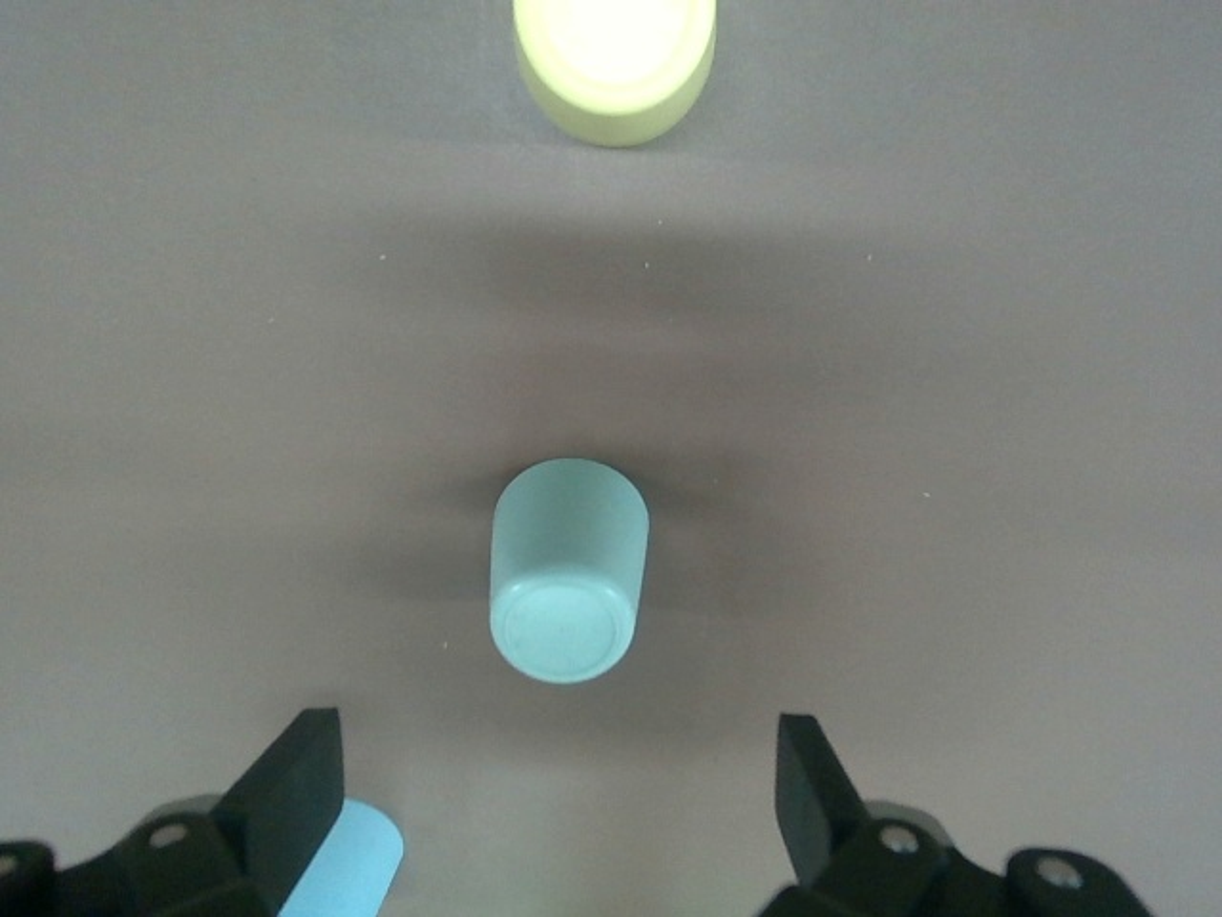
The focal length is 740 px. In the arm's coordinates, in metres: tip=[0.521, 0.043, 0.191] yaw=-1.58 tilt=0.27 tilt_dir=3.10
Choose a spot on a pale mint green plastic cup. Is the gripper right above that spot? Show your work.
Pale mint green plastic cup: pixel (569, 524)
Where the gripper would land: (590, 434)
Error right in the image ≈ -0.008 m
Error up in the image ≈ -0.021 m
Image right, in the arm's axes = (cos(yaw), sin(yaw)) = (cos(-1.58), sin(-1.58)) = (-0.009, -1.000)
Image up, in the arm's axes = (-sin(yaw), cos(yaw)) = (1.000, -0.009)
Move = error right × image right + error up × image up = -0.008 × (-0.009, -1.000) + (-0.021) × (1.000, -0.009) = (-0.021, 0.008) m
Goal = tip + move = (0.521, 0.043) + (-0.021, 0.008) = (0.500, 0.051) m
Length of the move = √((-0.021)² + 0.008²) = 0.022 m
Lined up (within 0.02 m)? 0.022 ≥ 0.02, so no
